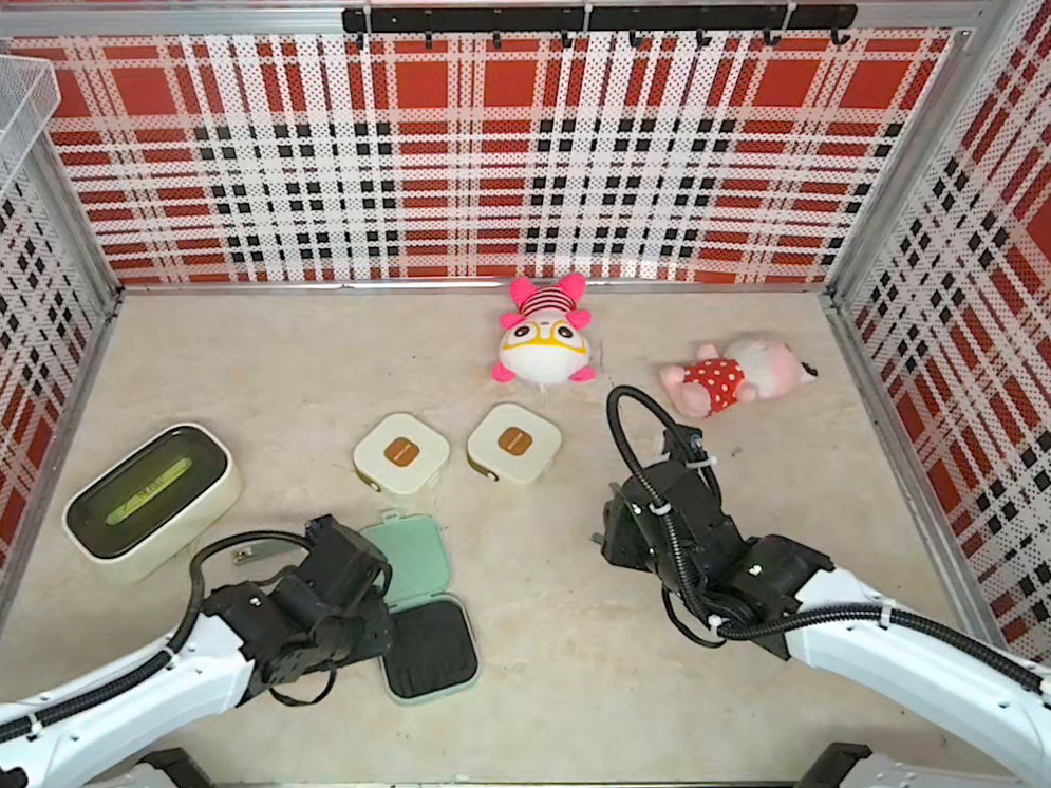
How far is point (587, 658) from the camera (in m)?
0.87
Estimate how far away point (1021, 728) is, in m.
0.45
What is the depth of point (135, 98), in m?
1.02
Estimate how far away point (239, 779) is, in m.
0.80
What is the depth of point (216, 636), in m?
0.58
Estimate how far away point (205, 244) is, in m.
1.22
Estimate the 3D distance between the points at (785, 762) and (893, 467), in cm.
44.3
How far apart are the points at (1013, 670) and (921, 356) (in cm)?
72.2
